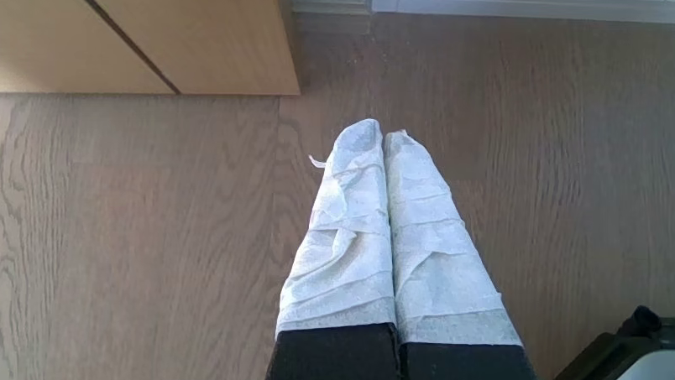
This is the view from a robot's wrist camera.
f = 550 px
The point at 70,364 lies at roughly 0.690 meters from the camera.
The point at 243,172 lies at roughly 0.732 meters from the camera.
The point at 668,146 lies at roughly 0.745 meters from the camera.
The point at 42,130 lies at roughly 0.729 meters from the camera.
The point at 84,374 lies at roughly 0.688 meters from the camera.
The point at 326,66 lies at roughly 0.758 meters from the camera.
